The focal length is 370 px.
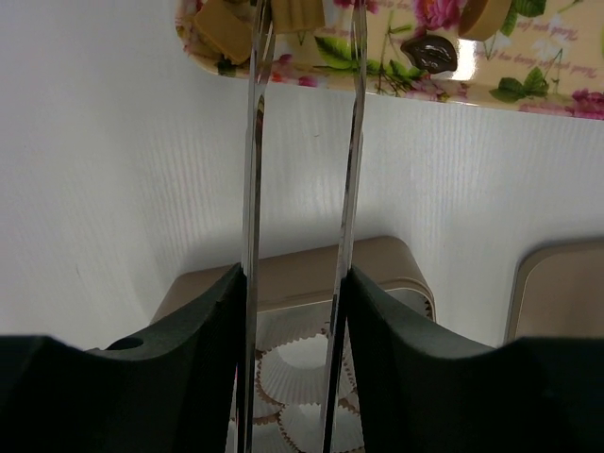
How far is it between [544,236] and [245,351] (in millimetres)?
234

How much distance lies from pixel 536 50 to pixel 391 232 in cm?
13.5

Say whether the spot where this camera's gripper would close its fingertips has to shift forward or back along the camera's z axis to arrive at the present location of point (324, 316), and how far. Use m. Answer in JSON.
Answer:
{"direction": "forward", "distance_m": 0.104}

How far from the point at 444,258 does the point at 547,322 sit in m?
0.106

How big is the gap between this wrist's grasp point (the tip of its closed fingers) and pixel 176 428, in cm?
8.8

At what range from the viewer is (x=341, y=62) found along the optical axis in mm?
209

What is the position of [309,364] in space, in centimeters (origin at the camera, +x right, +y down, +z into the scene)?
(0.5, 11.1, 30.1)

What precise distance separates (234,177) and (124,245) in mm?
97

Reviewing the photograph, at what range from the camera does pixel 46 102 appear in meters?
0.222

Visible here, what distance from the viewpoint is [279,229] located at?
25.8 centimetres

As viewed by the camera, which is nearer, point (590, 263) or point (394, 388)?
point (394, 388)

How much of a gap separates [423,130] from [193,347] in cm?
20.2

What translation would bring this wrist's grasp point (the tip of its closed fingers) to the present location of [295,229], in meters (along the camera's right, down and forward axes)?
(-0.001, -0.017, 0.108)

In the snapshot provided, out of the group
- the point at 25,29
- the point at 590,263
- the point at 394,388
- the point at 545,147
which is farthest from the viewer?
the point at 590,263

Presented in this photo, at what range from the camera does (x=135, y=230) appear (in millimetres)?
259

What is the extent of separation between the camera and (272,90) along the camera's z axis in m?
0.219

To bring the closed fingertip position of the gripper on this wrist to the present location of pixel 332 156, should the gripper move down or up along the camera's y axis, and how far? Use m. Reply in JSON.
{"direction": "up", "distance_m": 0.064}

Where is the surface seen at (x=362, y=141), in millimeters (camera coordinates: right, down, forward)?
(37, -54, 229)

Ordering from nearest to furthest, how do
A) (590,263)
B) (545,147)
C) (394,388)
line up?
(394,388), (545,147), (590,263)

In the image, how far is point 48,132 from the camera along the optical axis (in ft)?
0.754

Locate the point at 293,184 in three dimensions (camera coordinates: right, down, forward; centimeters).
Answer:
(-0.6, -2.9, 24.3)

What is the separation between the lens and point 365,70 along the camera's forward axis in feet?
0.678

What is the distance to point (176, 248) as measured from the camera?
265mm

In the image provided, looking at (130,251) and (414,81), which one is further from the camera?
(130,251)

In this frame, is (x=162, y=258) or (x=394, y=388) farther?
(x=162, y=258)

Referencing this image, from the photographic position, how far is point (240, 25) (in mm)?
190

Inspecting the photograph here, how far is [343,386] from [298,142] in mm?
187
